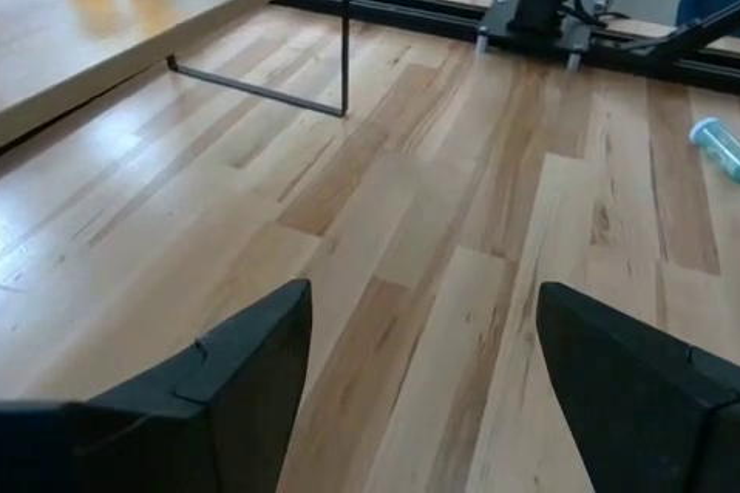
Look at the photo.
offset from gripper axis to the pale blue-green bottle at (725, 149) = right: 281 mm; down: 35 mm
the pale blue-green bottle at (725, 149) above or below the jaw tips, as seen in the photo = above
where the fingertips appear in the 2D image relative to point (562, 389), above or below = above
